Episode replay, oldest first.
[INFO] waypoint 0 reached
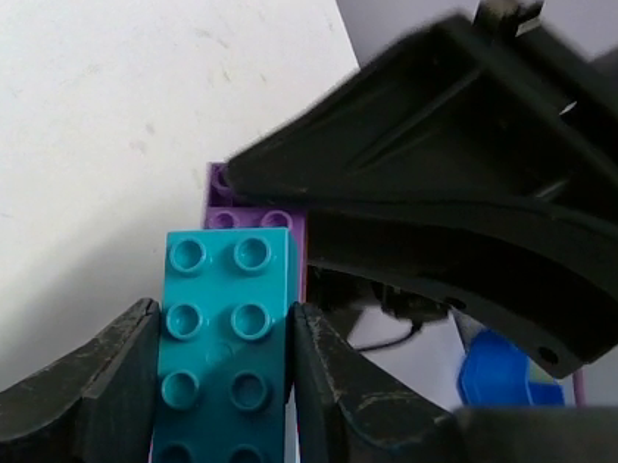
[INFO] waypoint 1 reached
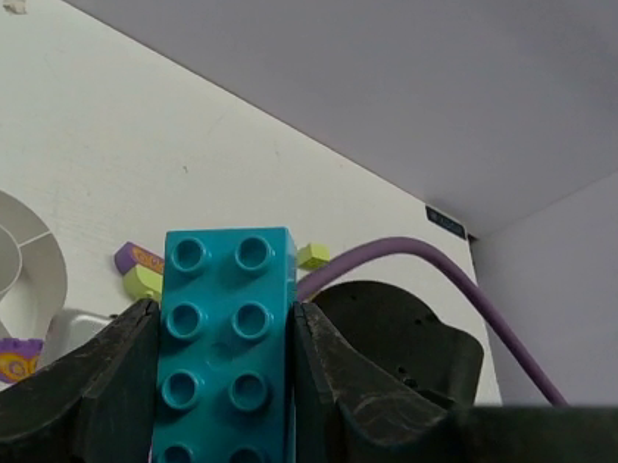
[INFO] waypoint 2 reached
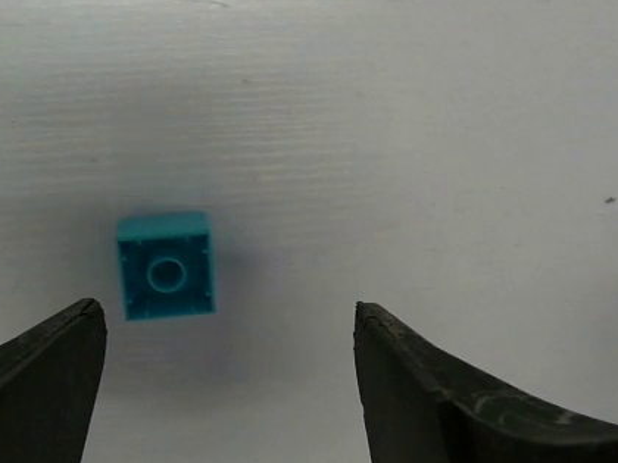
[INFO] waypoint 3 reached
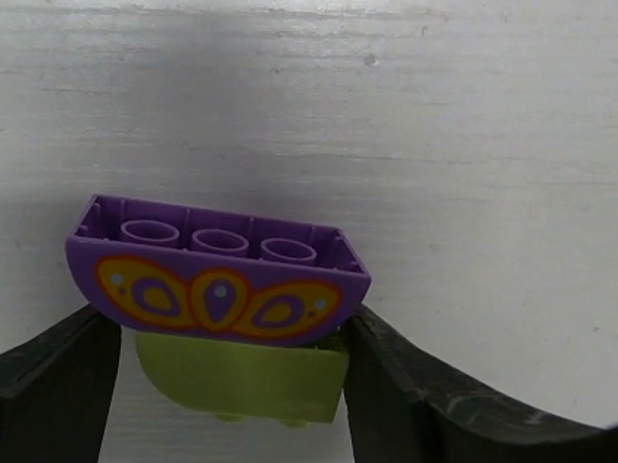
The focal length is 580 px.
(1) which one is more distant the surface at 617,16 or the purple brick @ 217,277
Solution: surface at 617,16
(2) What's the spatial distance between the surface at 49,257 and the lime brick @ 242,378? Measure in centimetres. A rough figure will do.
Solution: 6
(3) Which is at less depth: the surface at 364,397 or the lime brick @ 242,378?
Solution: surface at 364,397
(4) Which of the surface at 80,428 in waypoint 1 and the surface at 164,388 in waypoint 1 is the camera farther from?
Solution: surface at 164,388 in waypoint 1
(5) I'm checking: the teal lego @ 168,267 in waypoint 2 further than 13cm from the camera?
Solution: Yes.
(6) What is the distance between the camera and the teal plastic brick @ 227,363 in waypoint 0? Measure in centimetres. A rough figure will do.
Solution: 13
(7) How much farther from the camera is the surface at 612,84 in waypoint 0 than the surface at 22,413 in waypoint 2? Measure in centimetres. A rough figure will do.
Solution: 8
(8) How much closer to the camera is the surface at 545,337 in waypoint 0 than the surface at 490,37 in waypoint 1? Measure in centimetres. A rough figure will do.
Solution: 58
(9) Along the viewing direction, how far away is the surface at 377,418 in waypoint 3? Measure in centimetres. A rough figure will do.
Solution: 9
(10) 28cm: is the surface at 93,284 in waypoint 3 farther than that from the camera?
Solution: No.
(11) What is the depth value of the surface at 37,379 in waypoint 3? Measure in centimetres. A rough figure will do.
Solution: 9
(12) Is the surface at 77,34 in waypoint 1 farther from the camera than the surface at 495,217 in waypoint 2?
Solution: Yes.
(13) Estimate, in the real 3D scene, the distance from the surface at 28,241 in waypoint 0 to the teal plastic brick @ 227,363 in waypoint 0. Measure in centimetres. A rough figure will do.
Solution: 21
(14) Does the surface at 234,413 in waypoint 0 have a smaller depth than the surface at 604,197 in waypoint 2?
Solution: Yes.
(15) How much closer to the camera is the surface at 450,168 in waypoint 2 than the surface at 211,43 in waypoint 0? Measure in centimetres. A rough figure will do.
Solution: 21
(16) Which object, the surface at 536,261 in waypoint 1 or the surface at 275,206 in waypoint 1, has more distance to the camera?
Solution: surface at 536,261 in waypoint 1
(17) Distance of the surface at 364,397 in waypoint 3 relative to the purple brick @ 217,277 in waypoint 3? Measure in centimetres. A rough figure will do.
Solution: 4
